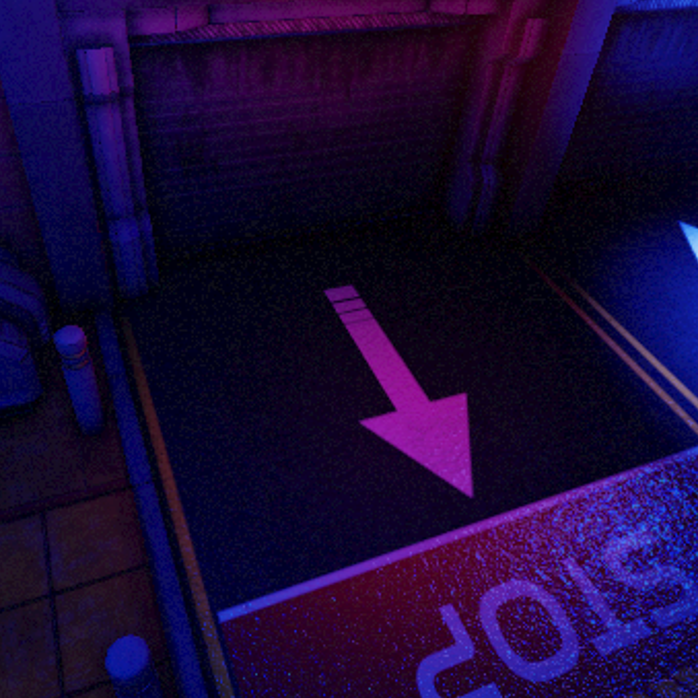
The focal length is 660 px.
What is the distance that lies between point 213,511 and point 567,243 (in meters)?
5.78

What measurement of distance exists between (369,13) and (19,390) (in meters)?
4.81

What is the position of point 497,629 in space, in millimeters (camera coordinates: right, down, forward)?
(1066, 2030, 4858)

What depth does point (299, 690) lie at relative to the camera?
441 centimetres

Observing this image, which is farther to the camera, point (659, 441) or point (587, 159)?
point (587, 159)

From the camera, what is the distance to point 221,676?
4.41 meters

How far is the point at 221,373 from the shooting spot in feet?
21.0

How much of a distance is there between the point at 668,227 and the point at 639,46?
238 cm

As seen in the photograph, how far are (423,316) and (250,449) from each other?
2.60m

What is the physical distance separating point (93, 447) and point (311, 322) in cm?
263

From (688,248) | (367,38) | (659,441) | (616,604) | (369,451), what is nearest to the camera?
(616,604)

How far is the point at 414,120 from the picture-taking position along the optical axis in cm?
773

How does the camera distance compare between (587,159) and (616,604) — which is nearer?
(616,604)

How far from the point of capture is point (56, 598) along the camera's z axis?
4474 mm

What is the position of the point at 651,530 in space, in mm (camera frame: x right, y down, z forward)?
(2504, 1503, 5606)

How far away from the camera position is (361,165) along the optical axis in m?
7.85

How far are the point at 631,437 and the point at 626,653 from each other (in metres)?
2.12

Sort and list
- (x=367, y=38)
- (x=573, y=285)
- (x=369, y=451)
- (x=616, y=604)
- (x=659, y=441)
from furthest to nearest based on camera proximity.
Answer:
(x=573, y=285) > (x=367, y=38) > (x=659, y=441) > (x=369, y=451) > (x=616, y=604)

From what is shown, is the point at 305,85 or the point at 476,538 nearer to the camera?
the point at 476,538

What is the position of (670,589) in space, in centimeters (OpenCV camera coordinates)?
(247, 186, 523)

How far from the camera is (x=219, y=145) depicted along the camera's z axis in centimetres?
692

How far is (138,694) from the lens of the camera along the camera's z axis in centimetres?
339

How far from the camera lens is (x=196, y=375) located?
6.34 m
